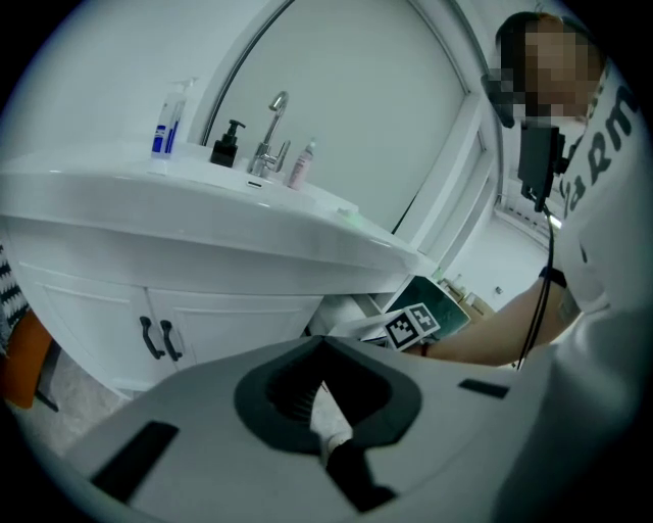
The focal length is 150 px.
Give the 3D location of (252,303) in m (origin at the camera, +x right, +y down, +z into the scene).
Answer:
(-0.116, 0.068, 0.230)

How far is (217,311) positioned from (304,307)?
159mm

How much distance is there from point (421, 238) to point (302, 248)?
1.570m

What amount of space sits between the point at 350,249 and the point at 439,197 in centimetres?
147.3

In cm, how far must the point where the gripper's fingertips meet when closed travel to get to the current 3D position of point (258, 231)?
10.9

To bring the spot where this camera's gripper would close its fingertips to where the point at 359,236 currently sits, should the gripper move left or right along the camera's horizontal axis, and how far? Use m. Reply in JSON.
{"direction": "right", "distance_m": 0.038}

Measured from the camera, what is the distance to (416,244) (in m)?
1.384

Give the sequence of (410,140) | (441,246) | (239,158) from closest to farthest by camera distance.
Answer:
(239,158) < (410,140) < (441,246)

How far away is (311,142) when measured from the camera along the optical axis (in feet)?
1.486

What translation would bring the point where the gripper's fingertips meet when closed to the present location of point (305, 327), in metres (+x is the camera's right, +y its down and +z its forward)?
(-0.056, 0.114, 0.262)

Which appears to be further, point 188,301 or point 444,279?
point 444,279

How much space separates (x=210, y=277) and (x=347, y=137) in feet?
3.118

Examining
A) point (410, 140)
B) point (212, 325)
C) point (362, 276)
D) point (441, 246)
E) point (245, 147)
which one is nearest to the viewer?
point (212, 325)

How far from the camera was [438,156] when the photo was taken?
1.089m

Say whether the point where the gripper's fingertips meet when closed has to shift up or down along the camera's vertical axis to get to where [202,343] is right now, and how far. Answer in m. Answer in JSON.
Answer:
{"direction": "down", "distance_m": 0.106}

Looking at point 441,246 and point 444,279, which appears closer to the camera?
point 441,246

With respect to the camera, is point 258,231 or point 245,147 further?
point 245,147

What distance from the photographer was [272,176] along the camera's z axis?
0.519 metres

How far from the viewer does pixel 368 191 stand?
3.367 feet

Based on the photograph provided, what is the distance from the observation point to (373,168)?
3.027 ft

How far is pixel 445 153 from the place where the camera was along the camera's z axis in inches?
40.71

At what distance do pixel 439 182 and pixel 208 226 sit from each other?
1660 millimetres

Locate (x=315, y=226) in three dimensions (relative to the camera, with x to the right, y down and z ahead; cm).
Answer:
(-0.9, -3.7, 15.9)

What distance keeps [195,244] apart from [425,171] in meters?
1.675

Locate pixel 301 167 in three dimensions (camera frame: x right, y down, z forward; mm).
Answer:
(-79, -324, 475)

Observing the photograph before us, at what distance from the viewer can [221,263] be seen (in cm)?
16.5

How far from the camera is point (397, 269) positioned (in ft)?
1.009
